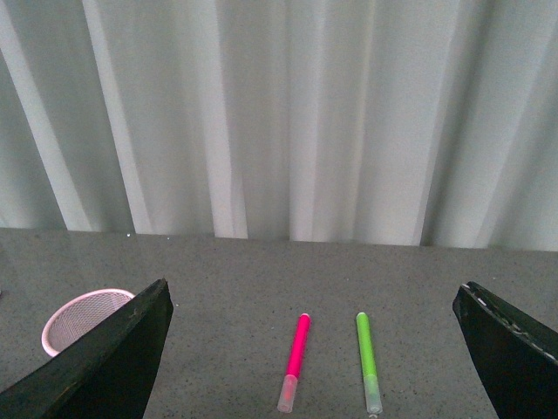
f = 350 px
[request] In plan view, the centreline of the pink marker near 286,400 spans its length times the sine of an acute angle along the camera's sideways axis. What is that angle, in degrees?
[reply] 14°
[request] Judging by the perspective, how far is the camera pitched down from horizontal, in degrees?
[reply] 29°
